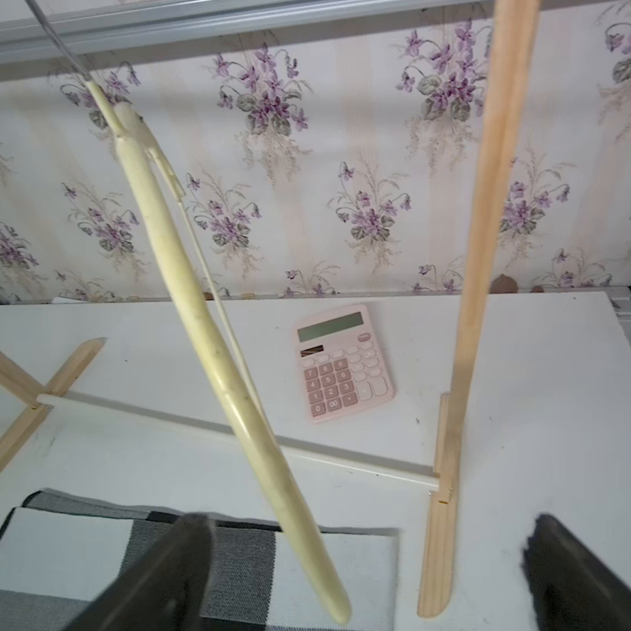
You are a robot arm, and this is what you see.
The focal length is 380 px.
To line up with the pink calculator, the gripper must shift left.
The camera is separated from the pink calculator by 0.531 meters.
